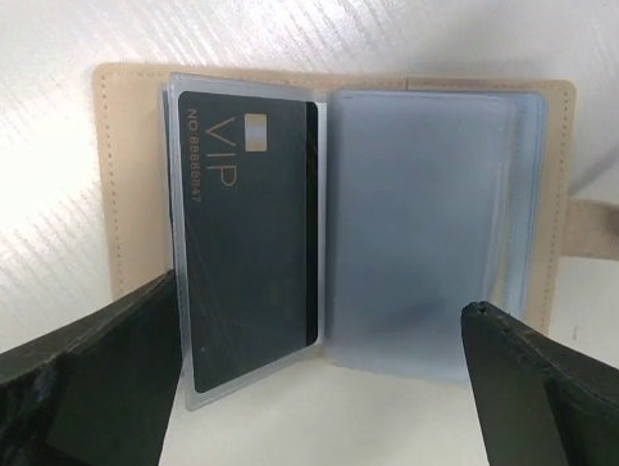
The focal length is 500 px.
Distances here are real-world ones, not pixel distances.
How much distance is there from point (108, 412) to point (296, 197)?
8.8cm

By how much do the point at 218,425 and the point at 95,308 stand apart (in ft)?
0.209

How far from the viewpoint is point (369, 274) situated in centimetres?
17.2

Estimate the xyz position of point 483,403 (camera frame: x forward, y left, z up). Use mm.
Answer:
(124, -45, -44)

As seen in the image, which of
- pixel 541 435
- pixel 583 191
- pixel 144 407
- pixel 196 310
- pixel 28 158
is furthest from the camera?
pixel 583 191

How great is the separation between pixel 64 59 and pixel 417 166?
11.4cm

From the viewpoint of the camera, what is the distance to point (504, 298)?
0.573ft

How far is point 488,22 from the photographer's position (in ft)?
0.582

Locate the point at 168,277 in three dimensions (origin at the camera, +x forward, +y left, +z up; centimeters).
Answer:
(14.0, 3.8, -1.2)

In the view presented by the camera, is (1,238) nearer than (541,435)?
No

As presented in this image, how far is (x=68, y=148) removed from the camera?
0.166m

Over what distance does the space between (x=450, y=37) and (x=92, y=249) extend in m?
0.144

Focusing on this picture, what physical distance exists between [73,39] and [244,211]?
2.95 inches

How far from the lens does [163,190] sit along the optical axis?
0.172m

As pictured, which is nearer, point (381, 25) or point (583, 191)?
point (381, 25)

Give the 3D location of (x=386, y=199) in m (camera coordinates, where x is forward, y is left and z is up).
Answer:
(0.166, -0.026, 0.011)

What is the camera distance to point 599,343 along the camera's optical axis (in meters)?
0.215

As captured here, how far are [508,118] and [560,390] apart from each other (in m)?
0.097

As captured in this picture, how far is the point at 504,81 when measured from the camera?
0.600ft

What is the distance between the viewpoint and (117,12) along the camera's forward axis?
6.30 inches

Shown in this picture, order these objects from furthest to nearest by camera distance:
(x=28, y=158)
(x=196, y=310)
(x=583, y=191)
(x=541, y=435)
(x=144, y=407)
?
(x=583, y=191), (x=28, y=158), (x=196, y=310), (x=144, y=407), (x=541, y=435)

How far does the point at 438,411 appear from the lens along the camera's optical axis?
20.8 cm

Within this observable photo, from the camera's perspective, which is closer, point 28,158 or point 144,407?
point 144,407
